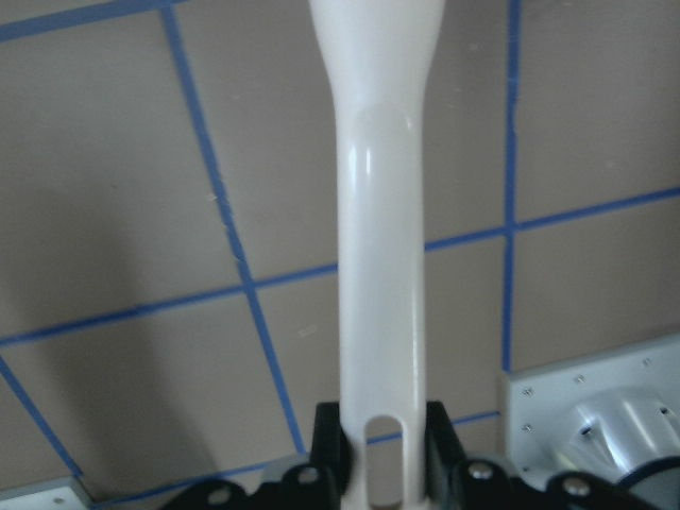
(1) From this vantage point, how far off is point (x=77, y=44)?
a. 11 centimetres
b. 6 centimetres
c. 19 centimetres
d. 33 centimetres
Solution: d
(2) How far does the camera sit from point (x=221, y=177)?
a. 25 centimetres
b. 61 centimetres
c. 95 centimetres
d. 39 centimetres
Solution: d
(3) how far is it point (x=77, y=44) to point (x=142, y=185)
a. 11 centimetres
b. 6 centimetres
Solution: a
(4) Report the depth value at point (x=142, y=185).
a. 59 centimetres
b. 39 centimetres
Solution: b
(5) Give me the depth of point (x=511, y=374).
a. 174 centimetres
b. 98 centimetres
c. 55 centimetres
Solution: c
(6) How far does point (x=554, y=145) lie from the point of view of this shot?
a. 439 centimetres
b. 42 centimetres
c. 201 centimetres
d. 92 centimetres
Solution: b
